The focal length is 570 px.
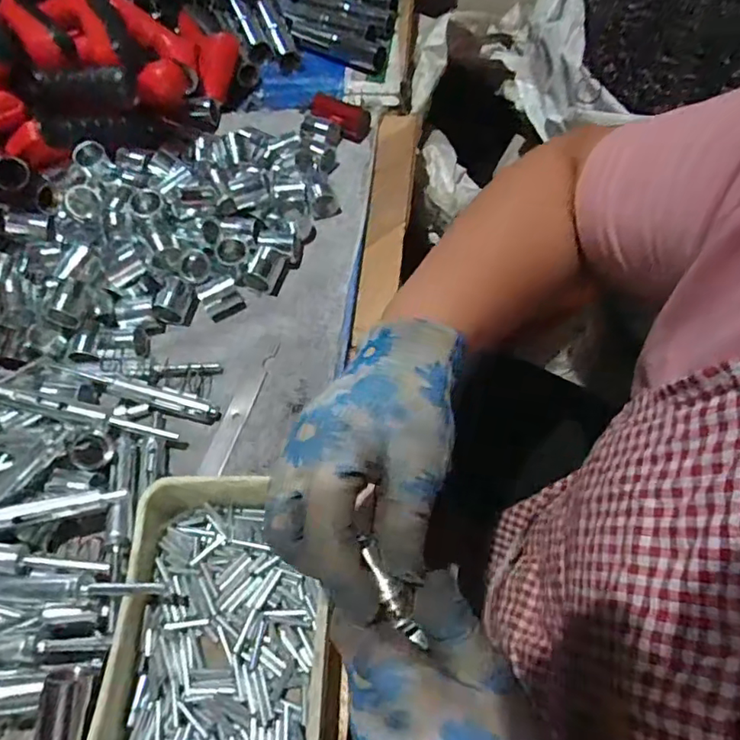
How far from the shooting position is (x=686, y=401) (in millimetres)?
274

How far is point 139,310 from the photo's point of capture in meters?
0.501

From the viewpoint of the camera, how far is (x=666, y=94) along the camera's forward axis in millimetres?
583

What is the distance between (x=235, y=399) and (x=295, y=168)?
0.240 metres

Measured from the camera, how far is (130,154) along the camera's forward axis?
1.828 feet

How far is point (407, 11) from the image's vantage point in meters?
0.743

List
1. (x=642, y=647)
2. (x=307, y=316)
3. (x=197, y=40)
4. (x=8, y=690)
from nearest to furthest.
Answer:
(x=642, y=647) → (x=8, y=690) → (x=307, y=316) → (x=197, y=40)

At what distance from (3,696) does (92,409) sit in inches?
7.56

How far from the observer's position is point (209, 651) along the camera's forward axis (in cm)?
37.0

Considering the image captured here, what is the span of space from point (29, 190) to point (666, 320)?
1.800ft

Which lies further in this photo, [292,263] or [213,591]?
[292,263]

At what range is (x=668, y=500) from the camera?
0.263 metres

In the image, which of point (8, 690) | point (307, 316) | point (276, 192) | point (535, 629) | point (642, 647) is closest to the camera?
point (642, 647)

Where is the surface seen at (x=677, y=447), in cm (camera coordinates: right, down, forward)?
(14.5, 3.7, 26.8)

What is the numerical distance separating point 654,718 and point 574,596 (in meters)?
0.088

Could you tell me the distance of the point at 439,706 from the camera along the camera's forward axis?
22.7 cm

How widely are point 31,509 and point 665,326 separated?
0.425 meters

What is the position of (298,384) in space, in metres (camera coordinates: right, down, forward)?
(-0.059, 0.012, 0.470)

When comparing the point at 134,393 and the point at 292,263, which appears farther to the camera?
the point at 292,263

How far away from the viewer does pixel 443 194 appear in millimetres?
677

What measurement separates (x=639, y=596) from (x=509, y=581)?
23.5cm

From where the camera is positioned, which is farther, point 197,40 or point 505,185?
point 197,40

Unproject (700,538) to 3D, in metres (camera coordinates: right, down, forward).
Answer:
(0.140, 0.071, 0.240)
